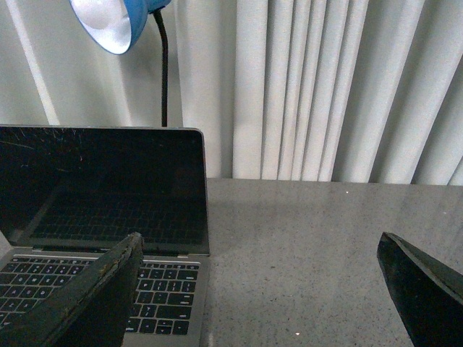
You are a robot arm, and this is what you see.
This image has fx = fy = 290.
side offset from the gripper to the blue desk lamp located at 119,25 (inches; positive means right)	-6
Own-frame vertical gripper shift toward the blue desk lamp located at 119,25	up
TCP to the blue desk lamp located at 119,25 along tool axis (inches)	13
